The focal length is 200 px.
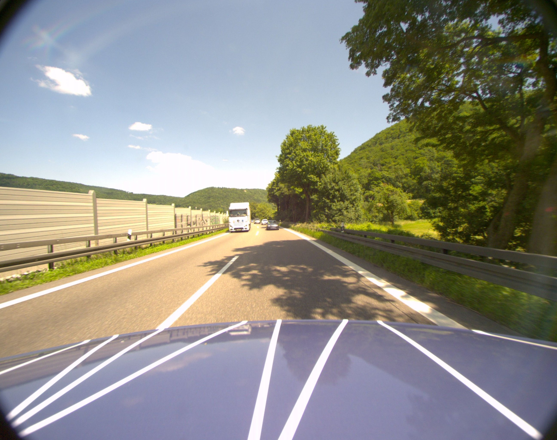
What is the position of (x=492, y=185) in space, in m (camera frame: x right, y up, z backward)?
(7.16, 1.24, -6.57)

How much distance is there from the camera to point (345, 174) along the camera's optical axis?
86.8 ft

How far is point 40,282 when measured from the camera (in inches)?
221

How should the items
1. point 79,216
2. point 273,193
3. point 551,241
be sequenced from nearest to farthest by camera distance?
point 551,241, point 79,216, point 273,193

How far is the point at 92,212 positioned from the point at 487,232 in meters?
16.2

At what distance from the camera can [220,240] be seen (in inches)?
670

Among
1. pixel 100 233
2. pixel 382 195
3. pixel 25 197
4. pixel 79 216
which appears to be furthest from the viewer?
pixel 382 195

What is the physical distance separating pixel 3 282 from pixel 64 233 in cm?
243

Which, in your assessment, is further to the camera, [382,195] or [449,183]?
[382,195]

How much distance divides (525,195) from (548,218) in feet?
5.49

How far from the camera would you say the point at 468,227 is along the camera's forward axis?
664cm

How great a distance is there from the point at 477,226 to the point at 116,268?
42.6ft

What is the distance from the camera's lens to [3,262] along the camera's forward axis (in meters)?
6.42

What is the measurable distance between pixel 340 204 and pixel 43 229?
23.6 m

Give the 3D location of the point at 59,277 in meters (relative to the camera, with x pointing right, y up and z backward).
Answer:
(-6.93, -1.74, -6.16)

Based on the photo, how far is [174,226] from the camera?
17.5m

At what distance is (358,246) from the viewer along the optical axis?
825 centimetres

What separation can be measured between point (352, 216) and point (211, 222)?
20296mm

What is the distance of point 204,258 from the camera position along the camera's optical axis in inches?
351

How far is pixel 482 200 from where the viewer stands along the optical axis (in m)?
6.77

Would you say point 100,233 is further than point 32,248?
Yes

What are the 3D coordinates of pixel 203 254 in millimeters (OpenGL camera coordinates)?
(-3966, -1662, -10185)

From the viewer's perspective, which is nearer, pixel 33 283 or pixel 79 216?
pixel 33 283
